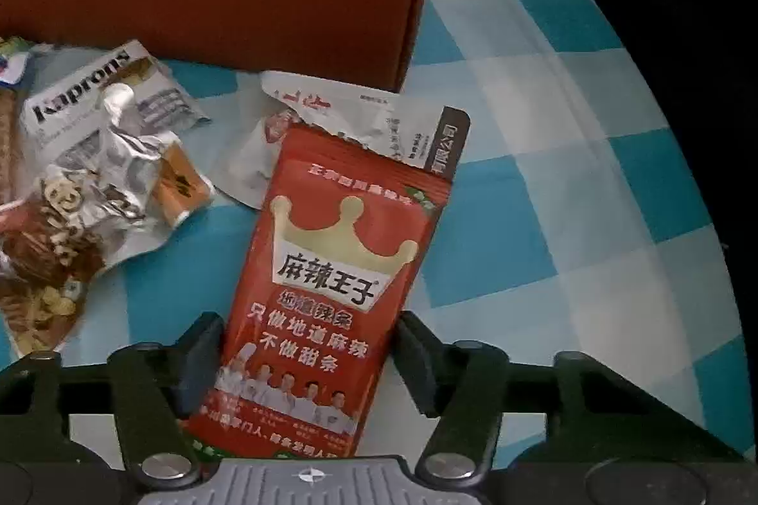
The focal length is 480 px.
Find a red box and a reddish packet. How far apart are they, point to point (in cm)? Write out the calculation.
Red box: pixel (235, 3), depth: about 17.9 cm
Reddish packet: pixel (345, 223), depth: about 13.7 cm
Offset in the image plane: about 9.6 cm
Depth offset = 17.9 - 13.7 = 4.2 cm
Straight-line distance = sqrt(offset in the image plane^2 + depth offset^2) = sqrt(9.6^2 + 4.2^2) = 10.5 cm
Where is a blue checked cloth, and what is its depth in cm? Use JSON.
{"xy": [577, 235], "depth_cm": 17.8}
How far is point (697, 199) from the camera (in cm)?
18.2
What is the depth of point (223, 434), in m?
0.13
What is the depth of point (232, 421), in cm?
12.8
